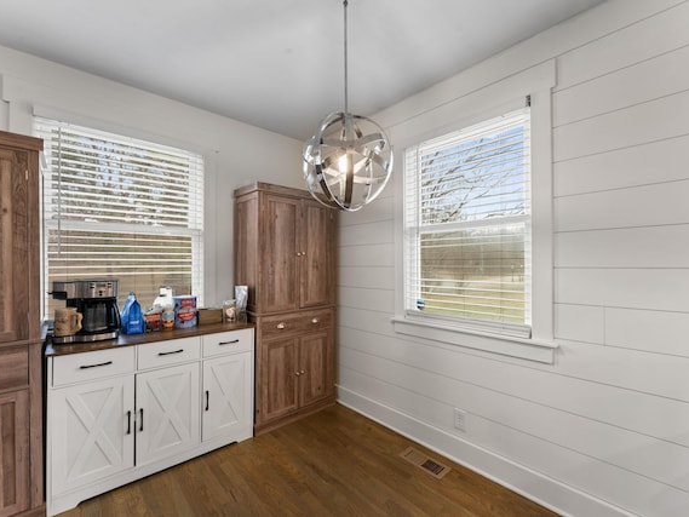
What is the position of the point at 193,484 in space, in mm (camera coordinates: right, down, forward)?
(-979, 1472, 2139)

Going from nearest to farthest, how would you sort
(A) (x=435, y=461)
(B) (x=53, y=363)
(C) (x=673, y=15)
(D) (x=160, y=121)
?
1. (C) (x=673, y=15)
2. (B) (x=53, y=363)
3. (A) (x=435, y=461)
4. (D) (x=160, y=121)

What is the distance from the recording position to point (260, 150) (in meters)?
3.35

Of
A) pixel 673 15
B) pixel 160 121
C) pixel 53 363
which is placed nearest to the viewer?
pixel 673 15

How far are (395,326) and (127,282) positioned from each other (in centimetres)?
220

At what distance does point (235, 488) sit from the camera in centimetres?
209

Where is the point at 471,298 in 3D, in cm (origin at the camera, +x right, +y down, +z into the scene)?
(92, 29, 230)

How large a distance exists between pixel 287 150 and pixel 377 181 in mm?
2263

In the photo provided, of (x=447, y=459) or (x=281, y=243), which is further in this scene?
(x=281, y=243)

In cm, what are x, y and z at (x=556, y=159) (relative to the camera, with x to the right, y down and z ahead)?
(125, -58, 186)

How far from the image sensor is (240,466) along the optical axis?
2.32 meters

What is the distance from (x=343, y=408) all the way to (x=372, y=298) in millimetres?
1160

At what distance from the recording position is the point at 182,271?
2909mm

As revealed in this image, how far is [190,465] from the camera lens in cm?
234

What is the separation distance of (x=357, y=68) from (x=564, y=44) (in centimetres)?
128

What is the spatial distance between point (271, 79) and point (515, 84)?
1720 mm

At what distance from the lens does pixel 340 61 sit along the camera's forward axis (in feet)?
7.37

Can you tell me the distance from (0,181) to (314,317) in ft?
7.48

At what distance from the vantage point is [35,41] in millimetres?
2109

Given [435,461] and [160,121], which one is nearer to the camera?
[435,461]

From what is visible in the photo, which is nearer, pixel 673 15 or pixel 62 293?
pixel 673 15

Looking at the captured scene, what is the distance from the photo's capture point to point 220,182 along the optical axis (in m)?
3.09

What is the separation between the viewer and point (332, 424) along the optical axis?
289 centimetres
